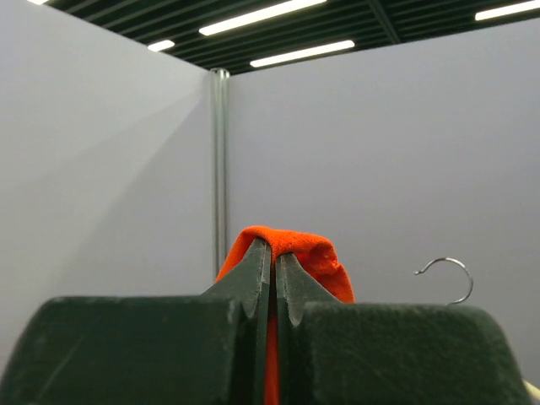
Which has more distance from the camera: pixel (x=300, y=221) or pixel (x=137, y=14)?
pixel (x=137, y=14)
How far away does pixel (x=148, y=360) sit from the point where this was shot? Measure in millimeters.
30
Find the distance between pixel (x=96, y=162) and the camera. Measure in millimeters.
543
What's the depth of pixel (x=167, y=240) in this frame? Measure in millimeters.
677
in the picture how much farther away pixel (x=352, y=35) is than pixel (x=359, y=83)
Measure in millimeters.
2296
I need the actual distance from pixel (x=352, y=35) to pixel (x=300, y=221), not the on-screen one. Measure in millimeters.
2804
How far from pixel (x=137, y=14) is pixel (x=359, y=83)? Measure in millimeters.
3152
